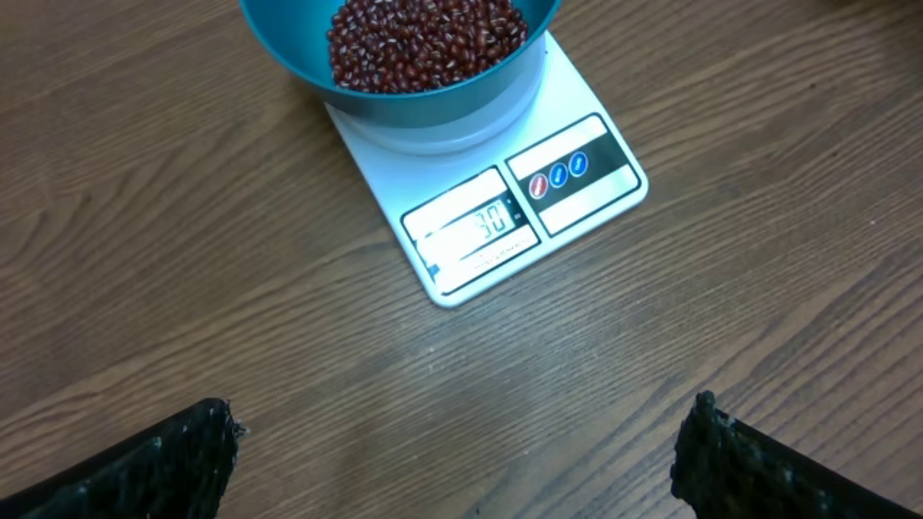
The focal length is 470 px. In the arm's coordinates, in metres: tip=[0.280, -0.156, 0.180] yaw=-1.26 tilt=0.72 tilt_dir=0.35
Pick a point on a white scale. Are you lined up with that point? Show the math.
White scale: pixel (495, 185)
Going straight down, the gripper lands at: (472, 402)
Gap right in the picture: about 0.013 m
Gap up in the picture: about 0.127 m
Picture right, in the arm's axes = (cos(yaw), sin(yaw)) = (cos(-1.26), sin(-1.26)) = (0.306, -0.952)
Picture up, in the arm's axes = (-sin(yaw), cos(yaw)) = (0.952, 0.306)
Move = gap right * picture right + gap up * picture up = 0.013 * (0.306, -0.952) + 0.127 * (0.952, 0.306) = (0.125, 0.026) m
Goal = tip + move = (0.280, -0.156) + (0.125, 0.026) = (0.405, -0.130) m
Distance to move = sqrt(0.125^2 + 0.026^2) = 0.128 m
Lined up (within 0.02 m)? 0.128 >= 0.02, so no
